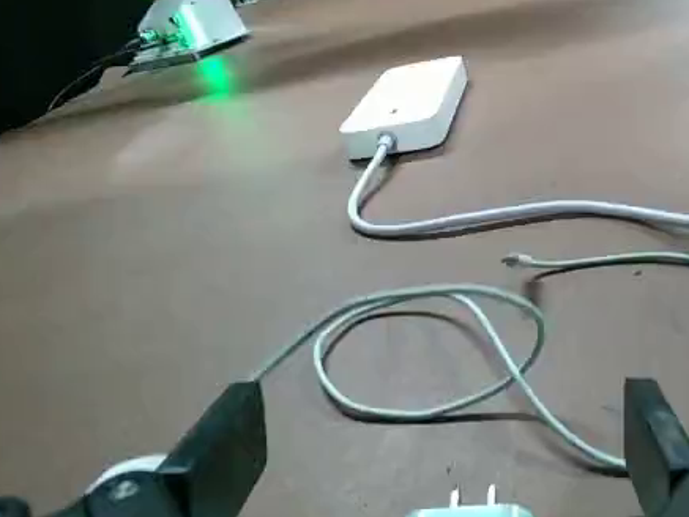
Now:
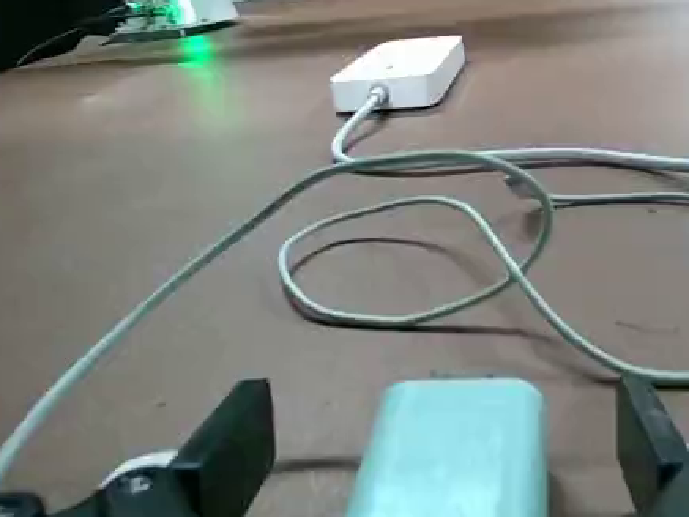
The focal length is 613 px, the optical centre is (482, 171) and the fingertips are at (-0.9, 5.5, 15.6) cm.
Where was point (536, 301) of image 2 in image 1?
[535, 404]
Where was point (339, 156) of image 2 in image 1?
[356, 221]
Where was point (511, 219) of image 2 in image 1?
[515, 289]
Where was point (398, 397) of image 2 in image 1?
out of view
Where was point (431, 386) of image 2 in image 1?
[442, 515]
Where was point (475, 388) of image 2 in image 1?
[480, 515]
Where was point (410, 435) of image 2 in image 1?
out of view
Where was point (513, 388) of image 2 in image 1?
[511, 514]
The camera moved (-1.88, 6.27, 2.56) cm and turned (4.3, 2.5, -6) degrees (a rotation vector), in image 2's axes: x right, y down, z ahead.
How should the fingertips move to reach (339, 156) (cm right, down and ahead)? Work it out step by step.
Match in image 1: (356, 221)
Lens distortion: small
Corrected for the turn = (356, 221) rotated by (-4.3, -2.5, 6) degrees = (320, 253)
Disparity in y = 253 - 156 = 97 px
Pixels from centre = 253 - 171 = 82 px
Depth = (focal length × move down - pixels from centre × move ahead) / disparity = (613 × 6.27 - 82 × 2.56) / 97 = (3843.51 - 209.92) / 97 = 3633.59 / 97 = 37.5 cm
Right of the camera = (x - centre x) × depth / focal length = (339 - 482) × 37.5 / 613 = -8.7 cm
Down from the camera = (y - centre y) × depth / focal length = (156 - 171) × 37.5 / 613 = -0.9 cm
Offset = (right, down, depth) - fingertips = (-8.7, -0.9, 37.5) - (-0.9, 5.5, 15.6) = (-7.8, -6.4, 21.9) cm
Between the fingers? no
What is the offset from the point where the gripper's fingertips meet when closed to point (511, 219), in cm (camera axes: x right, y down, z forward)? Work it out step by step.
Match in image 1: (515, 289)
Lens distortion: small
Corrected for the turn = (515, 289) rotated by (-4.3, -2.5, 6) degrees = (473, 339)
Disparity in y = 339 - 219 = 120 px
Pixels from centre = 339 - 171 = 168 px
Depth = (focal length × move down - pixels from centre × move ahead) / disparity = (613 × 6.27 - 168 × 2.56) / 120 = (3843.51 - 430.08) / 120 = 3413.43 / 120 = 28.4 cm
Right of the camera = (x - centre x) × depth / focal length = (511 - 482) × 28.4 / 613 = 1.3 cm
Down from the camera = (y - centre y) × depth / focal length = (219 - 171) × 28.4 / 613 = 2.2 cm
Offset = (right, down, depth) - fingertips = (1.3, 2.2, 28.4) - (-0.9, 5.5, 15.6) = (2.2, -3.3, 12.8) cm
Between the fingers? no
